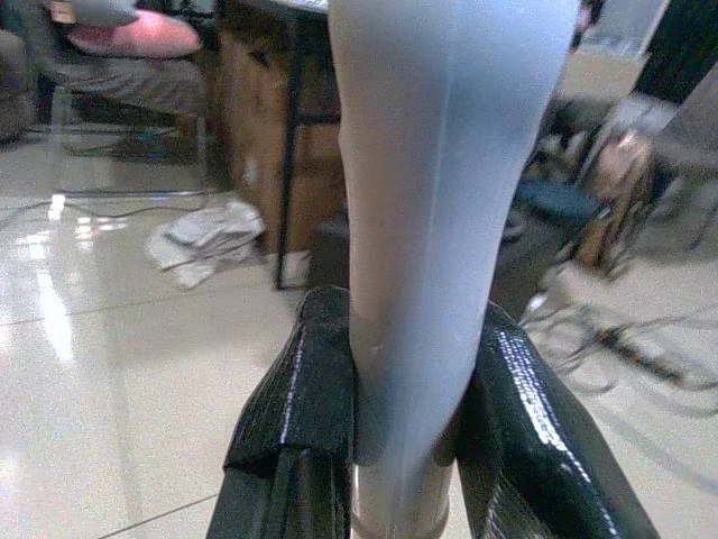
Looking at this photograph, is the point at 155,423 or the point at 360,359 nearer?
the point at 360,359

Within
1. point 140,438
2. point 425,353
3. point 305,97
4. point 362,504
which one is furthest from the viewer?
point 305,97

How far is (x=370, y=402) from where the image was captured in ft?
0.224

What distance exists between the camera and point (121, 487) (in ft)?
2.356

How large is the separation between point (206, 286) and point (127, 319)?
194 millimetres

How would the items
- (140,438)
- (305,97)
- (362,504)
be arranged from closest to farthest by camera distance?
(362,504), (140,438), (305,97)

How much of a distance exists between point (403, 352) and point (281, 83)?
42.55 inches

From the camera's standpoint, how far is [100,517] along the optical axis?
682mm

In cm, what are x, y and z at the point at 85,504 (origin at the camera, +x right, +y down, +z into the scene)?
(-41.7, 35.2, 69.1)

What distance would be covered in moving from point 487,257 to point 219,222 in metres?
1.194

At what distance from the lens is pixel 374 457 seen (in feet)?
0.243

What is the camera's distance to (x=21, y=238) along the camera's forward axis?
1122mm

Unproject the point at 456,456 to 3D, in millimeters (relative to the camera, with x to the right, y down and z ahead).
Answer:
(16, 32, 79)

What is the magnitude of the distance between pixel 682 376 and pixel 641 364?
10.8 cm

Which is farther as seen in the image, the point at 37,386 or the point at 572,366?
the point at 572,366

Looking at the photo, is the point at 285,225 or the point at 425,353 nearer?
the point at 425,353

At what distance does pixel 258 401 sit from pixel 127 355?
0.966 metres

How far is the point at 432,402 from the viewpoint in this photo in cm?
6.6

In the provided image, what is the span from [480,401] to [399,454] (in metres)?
0.016

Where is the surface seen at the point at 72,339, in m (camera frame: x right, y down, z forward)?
(-0.578, 0.136, 0.911)

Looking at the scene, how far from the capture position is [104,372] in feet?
2.845

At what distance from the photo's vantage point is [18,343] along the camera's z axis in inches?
34.87

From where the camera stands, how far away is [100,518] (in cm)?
68.1
